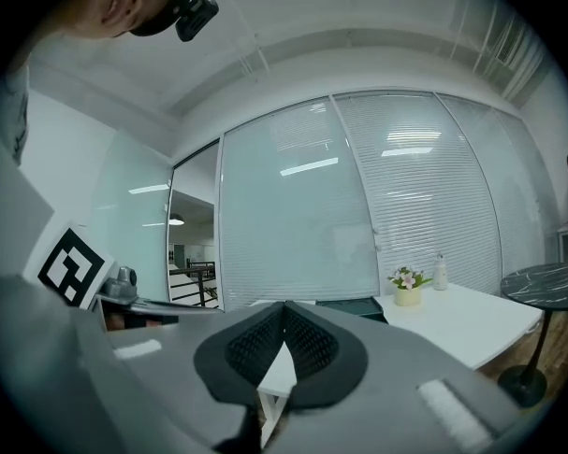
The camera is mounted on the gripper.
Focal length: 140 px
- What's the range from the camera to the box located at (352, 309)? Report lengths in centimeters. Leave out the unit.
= 45.6
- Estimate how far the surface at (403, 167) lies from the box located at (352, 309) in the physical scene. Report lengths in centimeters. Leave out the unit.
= 93.6
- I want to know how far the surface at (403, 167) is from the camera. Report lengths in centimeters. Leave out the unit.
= 73.5
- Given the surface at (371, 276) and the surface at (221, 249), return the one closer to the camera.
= surface at (371, 276)
